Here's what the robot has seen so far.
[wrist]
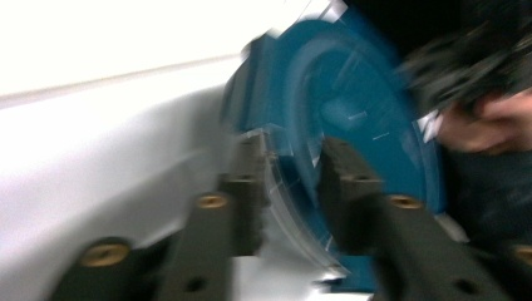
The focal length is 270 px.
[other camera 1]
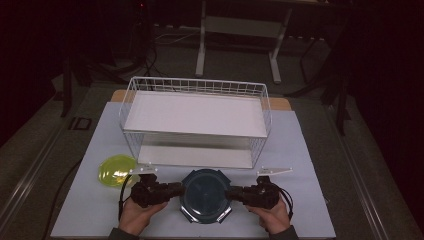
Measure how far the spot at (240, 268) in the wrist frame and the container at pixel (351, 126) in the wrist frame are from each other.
It comes to 0.125 m.
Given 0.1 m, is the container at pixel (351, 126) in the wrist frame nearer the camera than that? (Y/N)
N
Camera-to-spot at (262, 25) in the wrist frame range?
Roughly 0.289 m from the viewpoint.
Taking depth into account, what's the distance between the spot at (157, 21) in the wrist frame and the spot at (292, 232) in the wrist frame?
Just about 0.185 m.
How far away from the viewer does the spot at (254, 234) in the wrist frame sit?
The camera is 0.078 m from the spot at (254, 234) in the wrist frame.
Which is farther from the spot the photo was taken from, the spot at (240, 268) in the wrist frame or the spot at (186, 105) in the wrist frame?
The spot at (186, 105) in the wrist frame is the more distant one.
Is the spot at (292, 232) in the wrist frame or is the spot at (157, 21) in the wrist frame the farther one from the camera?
The spot at (157, 21) in the wrist frame is the more distant one.
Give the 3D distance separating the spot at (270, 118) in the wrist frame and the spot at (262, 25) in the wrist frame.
The distance is about 0.220 m.
